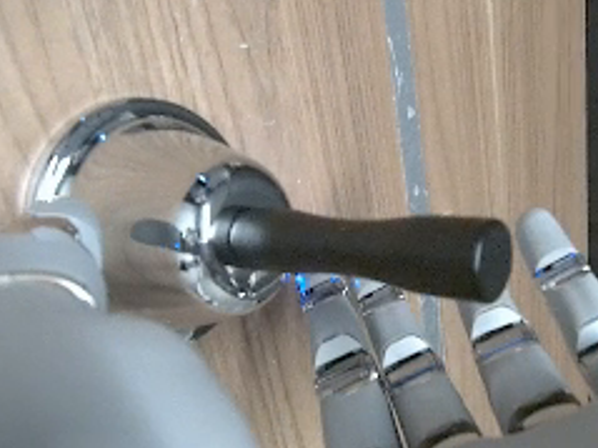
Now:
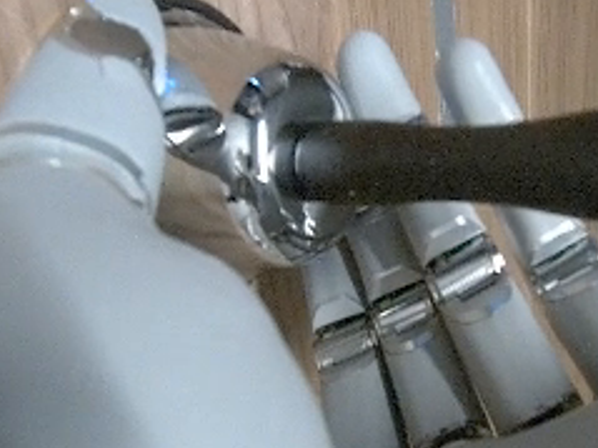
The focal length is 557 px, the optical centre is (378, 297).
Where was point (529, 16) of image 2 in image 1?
[487, 2]
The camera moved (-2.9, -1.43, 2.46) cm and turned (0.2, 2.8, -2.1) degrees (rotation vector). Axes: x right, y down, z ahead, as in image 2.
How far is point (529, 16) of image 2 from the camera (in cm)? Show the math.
In image 1: (487, 2)
Lens distortion: small, but non-square pixels can throw off triangulation
Depth: about 30.4 cm
